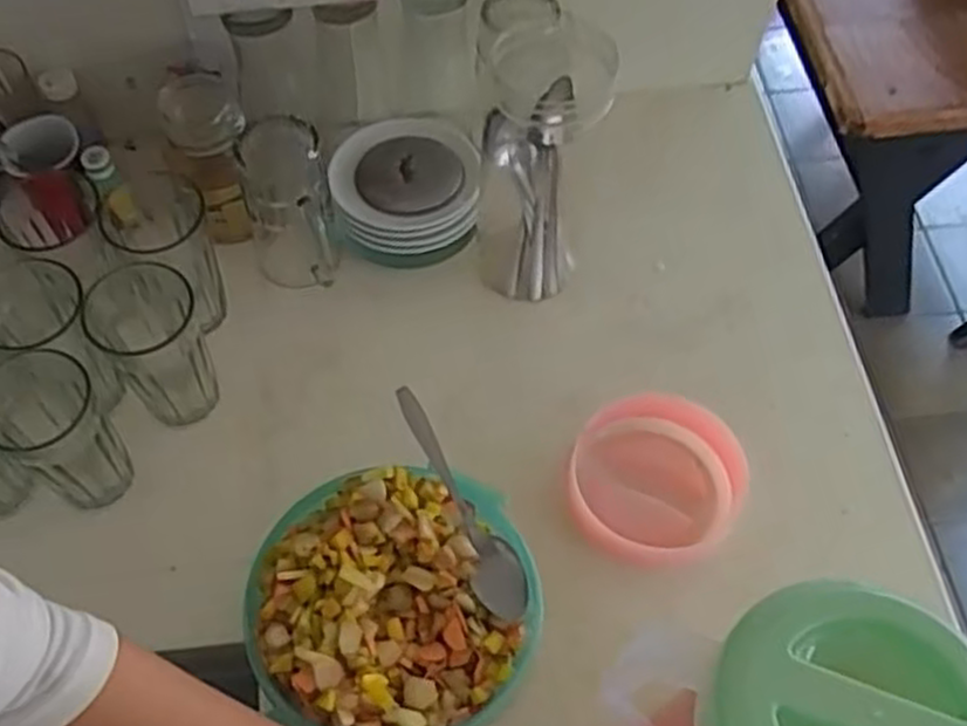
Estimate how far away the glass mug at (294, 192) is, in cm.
71.9
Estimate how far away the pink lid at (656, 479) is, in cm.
66.7
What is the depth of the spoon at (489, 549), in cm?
60.1
